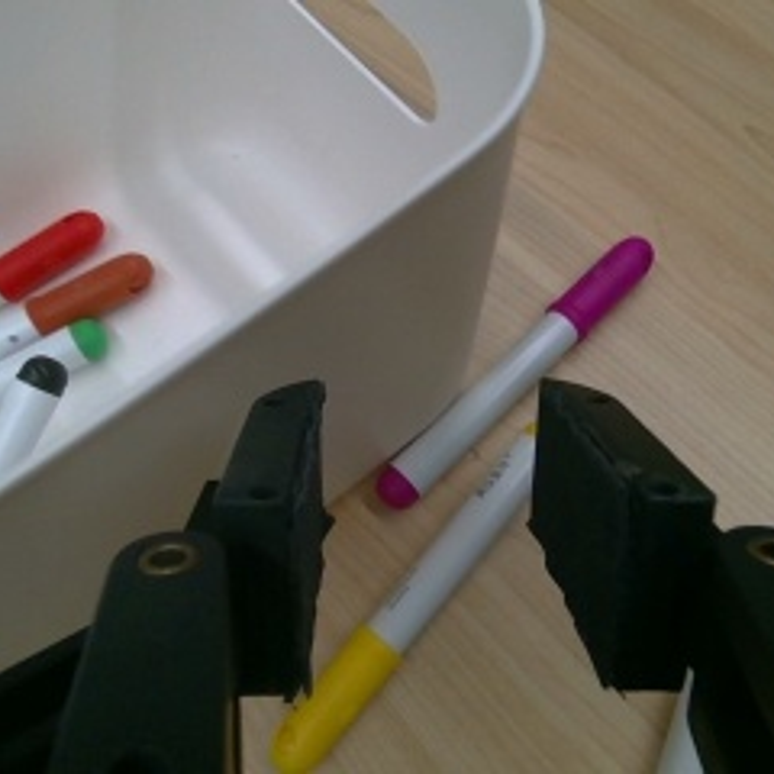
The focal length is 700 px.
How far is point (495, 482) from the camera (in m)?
0.228
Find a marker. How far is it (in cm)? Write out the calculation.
Pixel: (430, 456)
Edges: (384, 500), (647, 243)
Size in pixels = √((647 − 384)² + (500 − 243)²) = 368 px
Real size ≈ 13.3 cm
Depth = focal length × real size / size in pixels = 700 × 13.3 / 368 = 25.3 cm
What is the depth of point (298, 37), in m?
0.214
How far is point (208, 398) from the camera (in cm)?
11.4
